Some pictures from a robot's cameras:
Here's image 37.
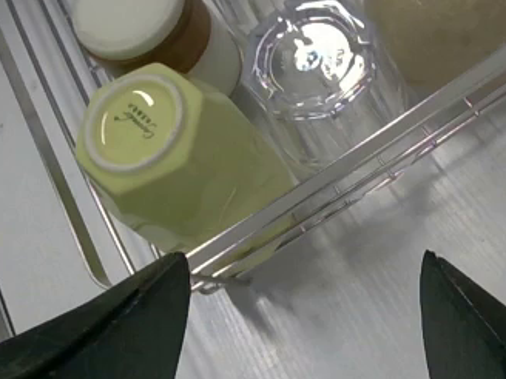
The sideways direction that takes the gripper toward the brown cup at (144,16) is left.
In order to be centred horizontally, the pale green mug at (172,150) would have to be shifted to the right.
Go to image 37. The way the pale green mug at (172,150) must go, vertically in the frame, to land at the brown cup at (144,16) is up.
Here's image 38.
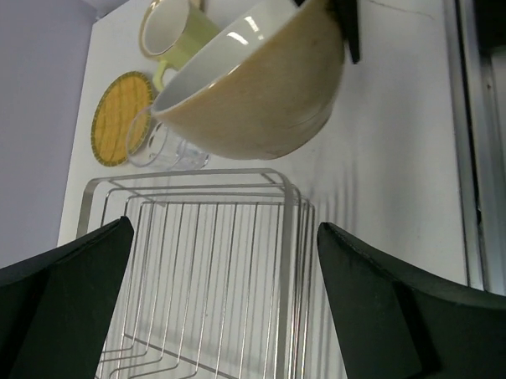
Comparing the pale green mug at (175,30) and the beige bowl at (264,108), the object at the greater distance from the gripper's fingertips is the pale green mug.
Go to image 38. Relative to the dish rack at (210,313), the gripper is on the right.
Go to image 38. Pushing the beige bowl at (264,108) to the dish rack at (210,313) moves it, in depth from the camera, farther
